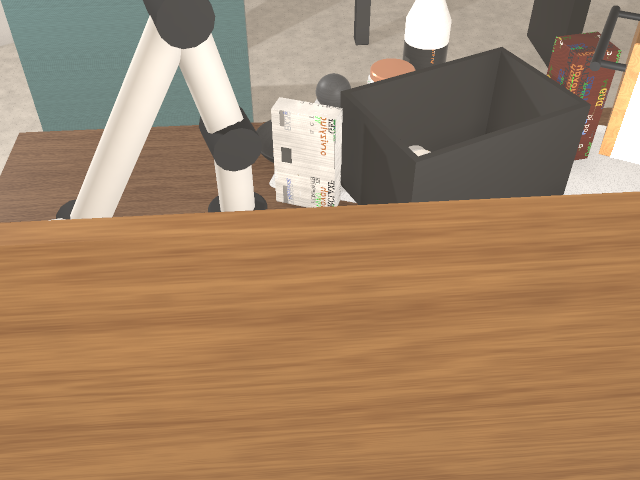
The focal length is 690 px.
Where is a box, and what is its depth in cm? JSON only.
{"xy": [307, 152], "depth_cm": 100.8}
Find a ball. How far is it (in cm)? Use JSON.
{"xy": [331, 89], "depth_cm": 124.2}
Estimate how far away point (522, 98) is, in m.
1.10
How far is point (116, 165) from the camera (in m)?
0.89
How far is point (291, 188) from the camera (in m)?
1.06
